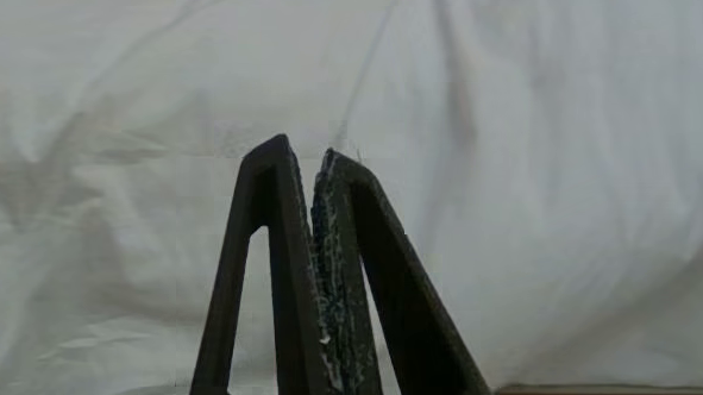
- Guess how far point <49, 137> is from the lens. Use metres.
- 0.517 metres
- I want to know how far point <136, 333> is from the camera. Use metres.
- 0.535 metres
- Check whether the distance from the camera to point <451, 113> is below 0.39 metres.
- no
- camera to point <144, 113> distance pls
Use metres.
- 0.528 metres
- If I drew a straight line from point <77, 276> to point <451, 113>, how long would it be in metres?
- 0.286 metres
- What depth would a depth sensor at the camera report for point <77, 276> in metres?
- 0.530 metres
